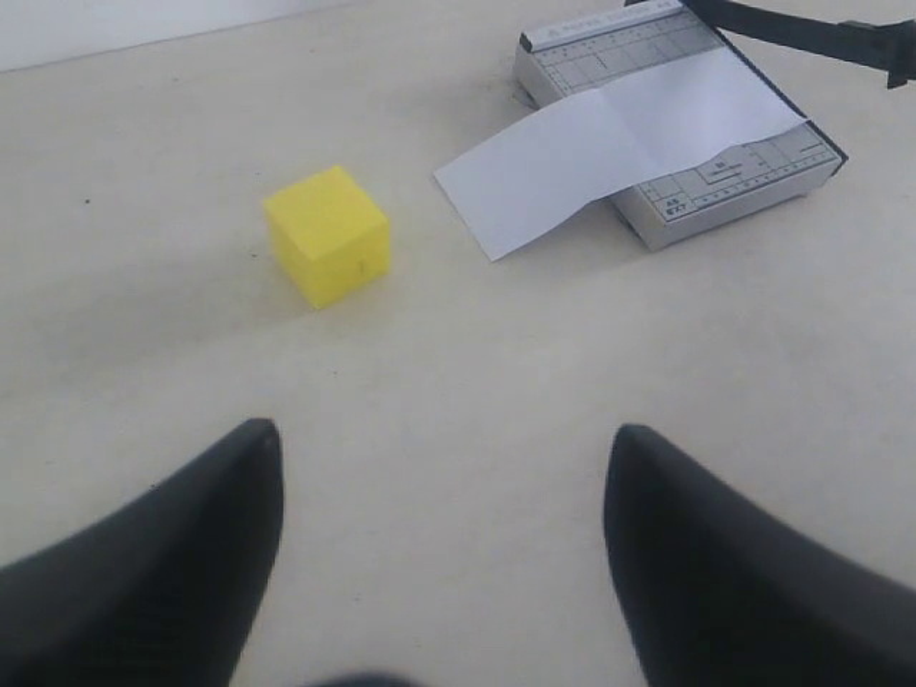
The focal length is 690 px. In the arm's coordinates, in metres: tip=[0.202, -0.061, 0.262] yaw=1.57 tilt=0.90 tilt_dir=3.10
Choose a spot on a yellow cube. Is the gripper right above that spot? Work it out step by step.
Yellow cube: at (329, 229)
Where the gripper would land: (393, 649)
Error right in the picture ≈ -0.057 m
Error up in the picture ≈ 0.239 m
Picture right, in the arm's axes = (cos(yaw), sin(yaw)) = (cos(1.57), sin(1.57)) = (0.001, 1.000)
Picture up, in the arm's axes = (-sin(yaw), cos(yaw)) = (-1.000, 0.001)
Move = error right × picture right + error up × picture up = -0.057 × (0.001, 1.000) + 0.239 × (-1.000, 0.001) = (-0.239, -0.057) m
Goal = tip + move = (0.202, -0.061) + (-0.239, -0.057) = (-0.037, -0.118) m
Length of the move = √((-0.239)² + (-0.057)²) = 0.246 m
Lined up (within 0.02 m)? 0.246 ≥ 0.02, so no
